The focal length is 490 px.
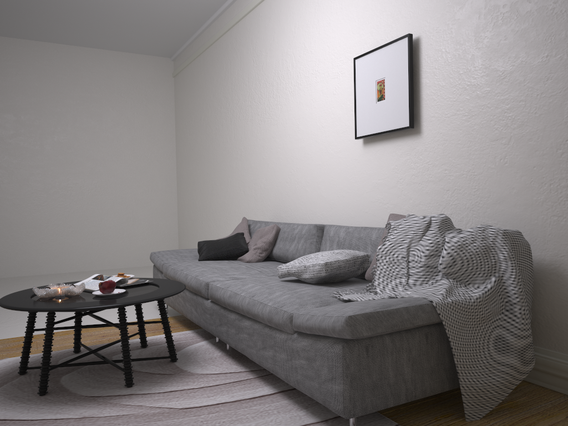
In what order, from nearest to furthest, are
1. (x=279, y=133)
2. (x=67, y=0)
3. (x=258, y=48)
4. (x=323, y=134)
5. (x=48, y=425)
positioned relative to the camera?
(x=48, y=425) < (x=323, y=134) < (x=279, y=133) < (x=258, y=48) < (x=67, y=0)

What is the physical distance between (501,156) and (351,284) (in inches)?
40.5

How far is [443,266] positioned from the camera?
217 centimetres

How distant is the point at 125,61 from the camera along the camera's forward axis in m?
7.32

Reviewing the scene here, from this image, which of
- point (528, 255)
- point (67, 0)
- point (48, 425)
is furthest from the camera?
point (67, 0)

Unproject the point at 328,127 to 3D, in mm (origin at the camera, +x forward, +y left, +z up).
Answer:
(3919, -195, 688)

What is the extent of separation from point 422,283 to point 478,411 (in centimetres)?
57

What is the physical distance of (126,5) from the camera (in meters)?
5.61

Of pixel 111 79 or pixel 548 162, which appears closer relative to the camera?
pixel 548 162

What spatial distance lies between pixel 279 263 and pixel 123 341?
1567 millimetres

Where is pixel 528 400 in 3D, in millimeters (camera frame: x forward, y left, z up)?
(2183, -999, -832)

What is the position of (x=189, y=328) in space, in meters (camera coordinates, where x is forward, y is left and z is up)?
(3.61, 0.84, -0.84)

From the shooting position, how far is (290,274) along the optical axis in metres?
2.75

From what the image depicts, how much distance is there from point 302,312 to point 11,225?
19.7 ft

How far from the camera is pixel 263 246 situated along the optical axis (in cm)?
387

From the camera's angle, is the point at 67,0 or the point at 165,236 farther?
the point at 165,236

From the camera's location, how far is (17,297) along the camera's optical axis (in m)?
2.55

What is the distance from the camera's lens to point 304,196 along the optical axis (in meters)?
4.28

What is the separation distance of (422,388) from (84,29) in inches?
247

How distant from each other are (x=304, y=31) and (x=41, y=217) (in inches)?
186

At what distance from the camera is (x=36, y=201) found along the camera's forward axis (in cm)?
675

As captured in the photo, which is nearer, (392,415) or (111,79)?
(392,415)

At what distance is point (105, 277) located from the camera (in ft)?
9.57
